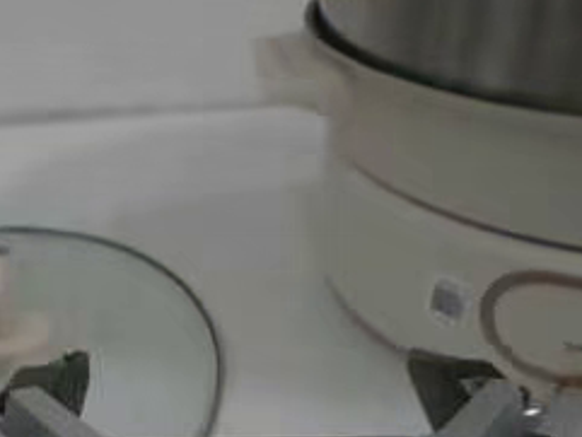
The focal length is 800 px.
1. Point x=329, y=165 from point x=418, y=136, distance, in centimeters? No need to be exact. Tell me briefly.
The 3D distance between point x=329, y=165 and point x=418, y=136 comes to 8 cm.
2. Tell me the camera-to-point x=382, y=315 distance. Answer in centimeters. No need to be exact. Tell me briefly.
In camera coordinates, point x=382, y=315 has a depth of 39 cm.
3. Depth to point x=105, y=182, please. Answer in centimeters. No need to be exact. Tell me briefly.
The depth of point x=105, y=182 is 56 cm.
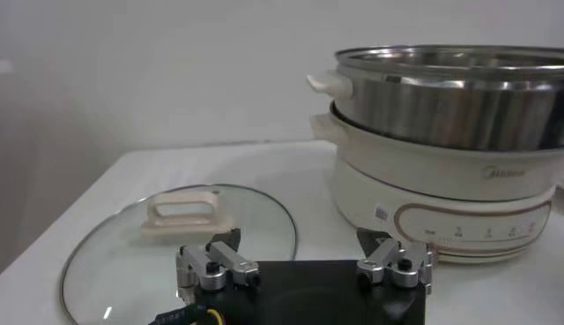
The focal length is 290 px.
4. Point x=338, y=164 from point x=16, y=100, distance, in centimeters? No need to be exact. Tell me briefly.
The 3D distance between point x=338, y=164 and point x=16, y=100 comes to 69 cm.
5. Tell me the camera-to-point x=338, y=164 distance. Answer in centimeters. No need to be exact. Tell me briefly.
In camera coordinates, point x=338, y=164 has a depth of 40 cm.
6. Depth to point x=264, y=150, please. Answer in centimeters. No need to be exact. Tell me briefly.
The depth of point x=264, y=150 is 65 cm.
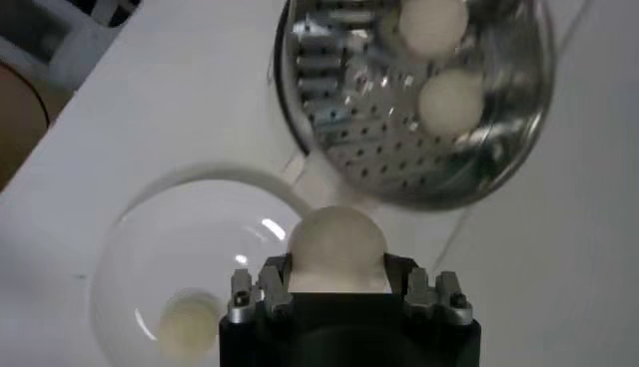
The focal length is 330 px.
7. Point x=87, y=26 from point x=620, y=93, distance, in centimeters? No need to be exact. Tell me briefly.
The 3D distance between point x=87, y=26 and point x=620, y=93 comes to 121 cm.
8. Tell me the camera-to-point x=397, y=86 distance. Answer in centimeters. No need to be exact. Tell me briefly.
In camera coordinates, point x=397, y=86 has a depth of 38 cm.
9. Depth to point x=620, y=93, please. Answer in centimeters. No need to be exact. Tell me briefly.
The depth of point x=620, y=93 is 64 cm.
